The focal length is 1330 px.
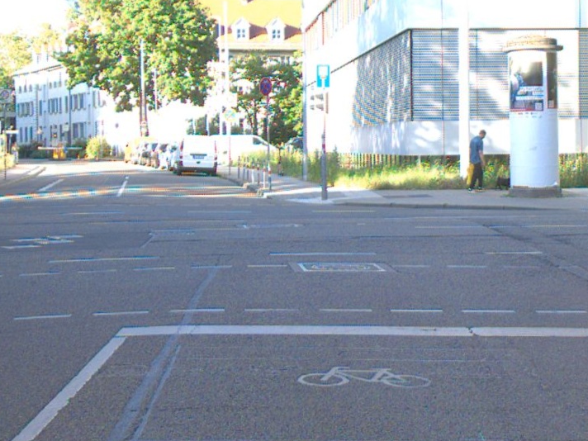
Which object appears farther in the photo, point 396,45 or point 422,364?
point 396,45

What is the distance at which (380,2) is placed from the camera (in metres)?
53.4

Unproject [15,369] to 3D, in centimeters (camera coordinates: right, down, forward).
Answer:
(-200, 102, 984)

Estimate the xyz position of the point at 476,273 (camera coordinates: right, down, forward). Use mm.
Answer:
(2191, 605, 15875)

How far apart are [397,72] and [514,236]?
1164 inches

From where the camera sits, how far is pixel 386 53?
174ft

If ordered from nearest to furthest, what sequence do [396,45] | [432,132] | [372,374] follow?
[372,374] → [432,132] → [396,45]

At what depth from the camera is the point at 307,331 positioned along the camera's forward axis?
11222 mm

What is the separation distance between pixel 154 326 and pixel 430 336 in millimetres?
2406

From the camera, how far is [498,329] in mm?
11389

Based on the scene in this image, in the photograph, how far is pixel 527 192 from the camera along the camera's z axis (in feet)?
118

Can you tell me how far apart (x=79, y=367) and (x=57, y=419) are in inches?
76.5

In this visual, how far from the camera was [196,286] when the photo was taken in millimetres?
14579

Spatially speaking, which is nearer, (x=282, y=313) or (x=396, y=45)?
(x=282, y=313)

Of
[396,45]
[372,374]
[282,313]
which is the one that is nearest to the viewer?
[372,374]

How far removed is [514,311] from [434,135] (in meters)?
34.6

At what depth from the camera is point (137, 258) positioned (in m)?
18.3

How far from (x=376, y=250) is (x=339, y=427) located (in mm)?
11486

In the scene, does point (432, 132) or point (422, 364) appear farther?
point (432, 132)

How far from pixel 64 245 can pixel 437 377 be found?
42.1 ft

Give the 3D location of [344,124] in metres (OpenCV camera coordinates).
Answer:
(2.64, -4.77, 68.98)

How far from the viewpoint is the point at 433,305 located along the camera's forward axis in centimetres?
1292

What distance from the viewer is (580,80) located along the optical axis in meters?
47.2
